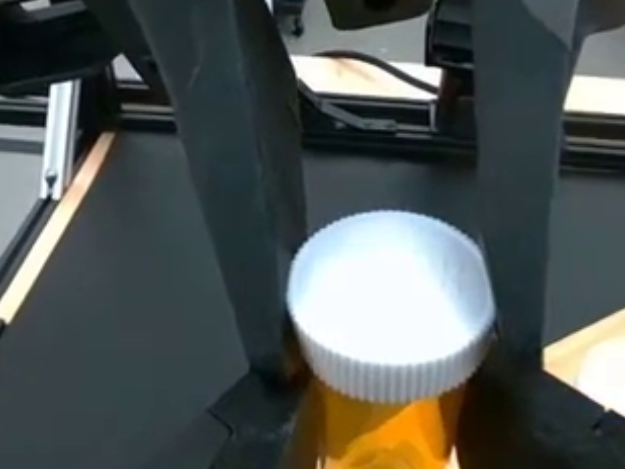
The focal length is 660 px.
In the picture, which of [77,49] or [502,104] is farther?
[77,49]

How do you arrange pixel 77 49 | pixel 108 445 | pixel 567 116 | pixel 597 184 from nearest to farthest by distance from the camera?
pixel 77 49
pixel 108 445
pixel 597 184
pixel 567 116

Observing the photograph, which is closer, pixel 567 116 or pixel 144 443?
pixel 144 443

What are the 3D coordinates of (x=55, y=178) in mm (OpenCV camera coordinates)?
(-229, -49, 585)

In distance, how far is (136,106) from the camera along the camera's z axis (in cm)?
67.1

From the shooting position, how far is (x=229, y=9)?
9.0cm

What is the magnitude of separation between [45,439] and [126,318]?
0.103 meters

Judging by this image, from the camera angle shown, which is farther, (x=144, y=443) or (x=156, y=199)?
(x=156, y=199)

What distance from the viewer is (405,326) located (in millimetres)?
81

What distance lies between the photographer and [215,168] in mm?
90

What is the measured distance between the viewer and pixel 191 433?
0.226 ft

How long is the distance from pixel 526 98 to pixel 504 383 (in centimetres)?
3.6

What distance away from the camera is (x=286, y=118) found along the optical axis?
0.114 m

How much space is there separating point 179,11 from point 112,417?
0.376m

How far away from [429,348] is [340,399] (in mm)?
15

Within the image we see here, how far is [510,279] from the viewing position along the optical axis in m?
0.082

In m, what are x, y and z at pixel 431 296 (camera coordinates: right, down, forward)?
(0.015, 0.008, 0.084)

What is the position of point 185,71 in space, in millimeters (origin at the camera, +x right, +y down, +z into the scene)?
(-18, -23, 91)

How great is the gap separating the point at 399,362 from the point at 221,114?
41 mm

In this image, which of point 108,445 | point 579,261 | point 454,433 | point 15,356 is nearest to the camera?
point 454,433

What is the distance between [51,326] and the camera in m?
0.474

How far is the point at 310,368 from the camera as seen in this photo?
8.7cm

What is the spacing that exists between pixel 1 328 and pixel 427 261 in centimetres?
45.5
